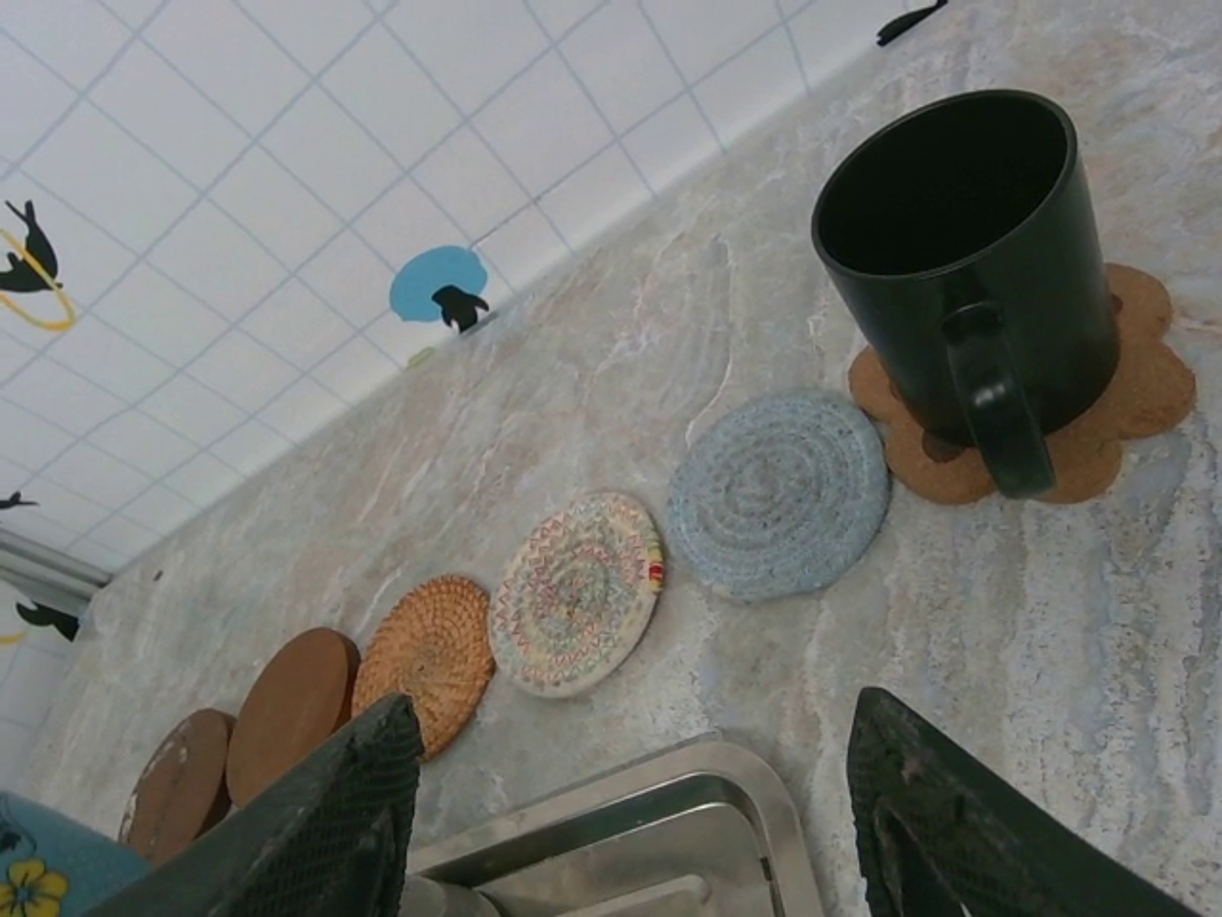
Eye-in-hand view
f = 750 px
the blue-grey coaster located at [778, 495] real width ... 10 cm
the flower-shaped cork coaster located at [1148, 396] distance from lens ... 26 cm
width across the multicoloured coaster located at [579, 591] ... 10 cm
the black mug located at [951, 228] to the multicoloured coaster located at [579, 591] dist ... 23 cm
